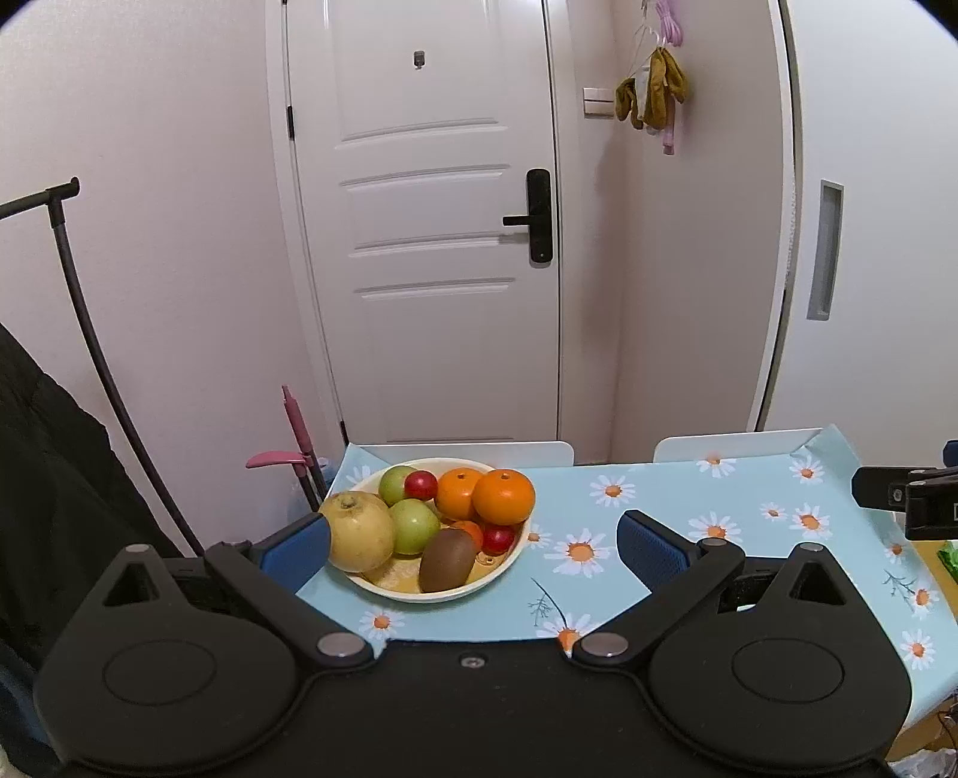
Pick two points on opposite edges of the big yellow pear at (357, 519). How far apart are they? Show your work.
Real size ≈ 7.2 cm
Edges: (352, 490), (366, 572)
Size in pixels = sqrt((366 - 352)^2 + (572 - 490)^2) = 83 px
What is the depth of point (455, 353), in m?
1.434
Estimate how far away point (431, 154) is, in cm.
112.7
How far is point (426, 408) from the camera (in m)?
1.543
